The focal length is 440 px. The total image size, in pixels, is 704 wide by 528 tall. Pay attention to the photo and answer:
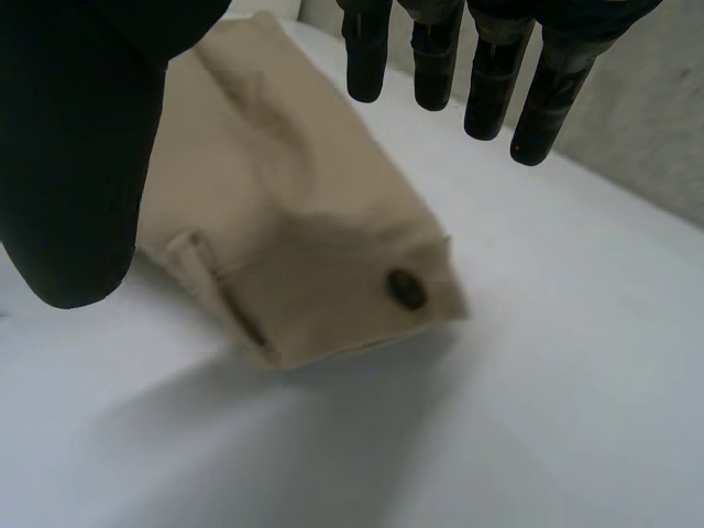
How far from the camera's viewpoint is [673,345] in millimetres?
367

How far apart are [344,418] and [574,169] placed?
507 millimetres

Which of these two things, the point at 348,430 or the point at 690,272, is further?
the point at 690,272

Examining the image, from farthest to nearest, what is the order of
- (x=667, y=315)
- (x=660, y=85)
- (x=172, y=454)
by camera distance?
(x=660, y=85) > (x=667, y=315) > (x=172, y=454)

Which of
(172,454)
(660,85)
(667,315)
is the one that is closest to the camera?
(172,454)

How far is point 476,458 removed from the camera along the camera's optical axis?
0.26m

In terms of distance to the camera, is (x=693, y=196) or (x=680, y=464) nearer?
(x=680, y=464)

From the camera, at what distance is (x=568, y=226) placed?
46.6cm

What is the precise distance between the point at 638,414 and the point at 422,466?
0.574ft

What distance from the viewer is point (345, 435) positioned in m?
0.26

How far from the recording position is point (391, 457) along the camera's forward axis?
25.3cm

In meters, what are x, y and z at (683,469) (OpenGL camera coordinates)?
(0.223, -0.139, -0.286)

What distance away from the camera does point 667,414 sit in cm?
31.4

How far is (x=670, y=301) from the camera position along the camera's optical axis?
41.3 cm

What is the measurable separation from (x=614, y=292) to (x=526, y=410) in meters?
0.19

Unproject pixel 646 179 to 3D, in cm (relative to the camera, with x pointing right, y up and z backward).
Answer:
(40.2, 10.9, -57.9)

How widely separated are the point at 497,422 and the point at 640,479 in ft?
0.32

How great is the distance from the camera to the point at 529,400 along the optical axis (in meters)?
0.30

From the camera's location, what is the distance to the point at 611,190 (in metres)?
0.57

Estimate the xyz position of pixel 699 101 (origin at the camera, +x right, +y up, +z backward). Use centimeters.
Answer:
(42.7, 19.3, -52.3)

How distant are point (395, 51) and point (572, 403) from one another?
0.67m

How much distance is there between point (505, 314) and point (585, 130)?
1.320ft

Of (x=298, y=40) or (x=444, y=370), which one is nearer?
(x=444, y=370)
